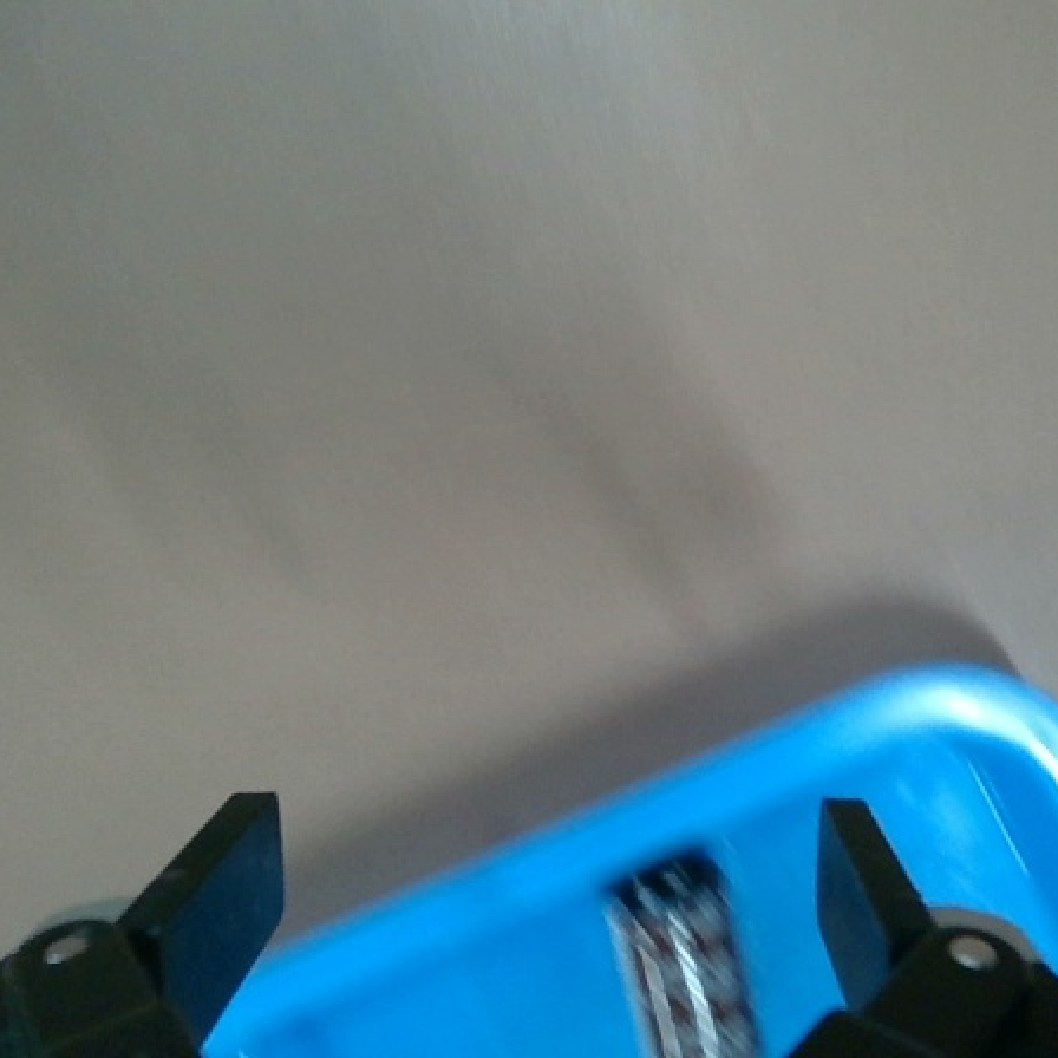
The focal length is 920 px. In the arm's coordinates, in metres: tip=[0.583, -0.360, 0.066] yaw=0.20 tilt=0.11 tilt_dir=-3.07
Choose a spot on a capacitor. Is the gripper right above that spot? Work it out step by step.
Capacitor: pixel (678, 969)
Where the gripper would land: (598, 721)
Gap right in the image ~ 0.021 m
Gap up in the image ~ -0.047 m
Image right, in the arm's axes = (cos(yaw), sin(yaw)) = (cos(0.20), sin(0.20)) = (0.980, 0.199)
Image up, in the arm's axes = (-sin(yaw), cos(yaw)) = (-0.199, 0.980)
Move = gap right * image right + gap up * image up = 0.021 * (0.980, 0.199) + (-0.047) * (-0.199, 0.980) = (0.030, -0.042) m
Goal = tip + move = (0.583, -0.360) + (0.030, -0.042) = (0.613, -0.402) m
Length of the move = sqrt(0.030**2 + (-0.042)**2) = 0.052 m
Lined up (within 0.02 m)? 0.052 >= 0.02, so no
